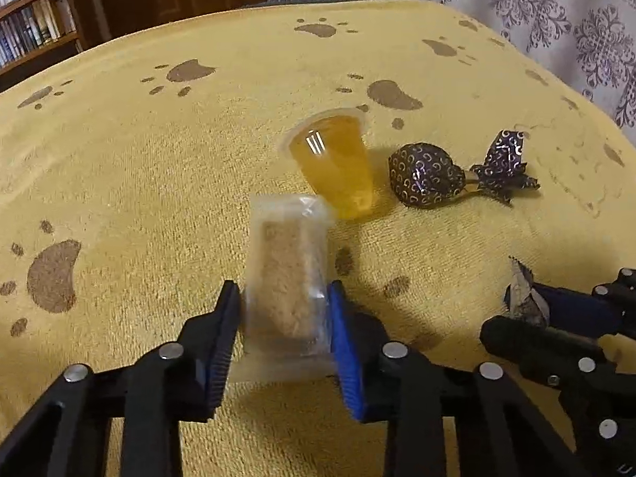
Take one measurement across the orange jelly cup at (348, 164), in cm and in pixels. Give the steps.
Physical size: about 4.8 cm
Opposite edges: (310, 117), (374, 195)
Size in the image = sqrt((374 - 310)^2 + (195 - 117)^2) = 101 px
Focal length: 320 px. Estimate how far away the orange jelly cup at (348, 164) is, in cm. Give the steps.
Depth = focal length * physical size / size in the image = 320 * 4.8 / 101 = 15.2 cm
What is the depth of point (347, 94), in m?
0.222
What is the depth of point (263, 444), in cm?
9.4
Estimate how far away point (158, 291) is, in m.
0.132
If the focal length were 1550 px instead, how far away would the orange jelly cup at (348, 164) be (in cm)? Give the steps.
Depth = focal length * physical size / size in the image = 1550 * 4.8 / 101 = 73.7 cm
